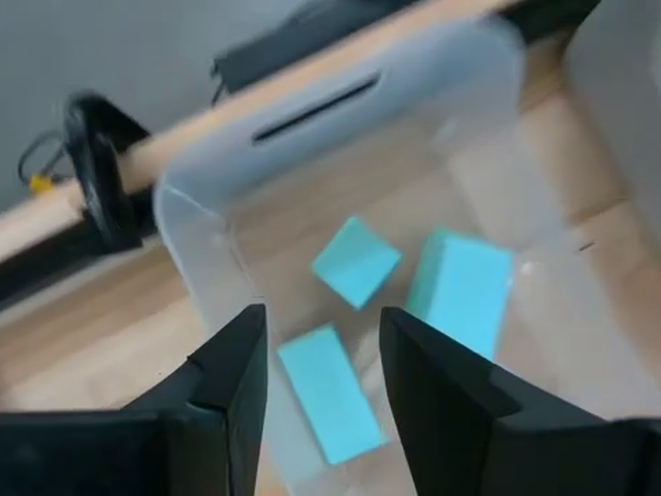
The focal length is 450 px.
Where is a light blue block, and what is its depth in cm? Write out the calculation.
Position in the image: (318, 369)
Opposite edges: (303, 336), (359, 455)
Size in pixels = √((359 - 303)² + (455 - 336)²) = 132 px
True size ≈ 6.2 cm
Distance from the camera = focal length · true size / size in pixels = 450 · 6.2 / 132 = 21.1 cm
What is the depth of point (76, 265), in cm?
22.2
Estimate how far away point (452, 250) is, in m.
0.180
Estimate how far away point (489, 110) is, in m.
0.230
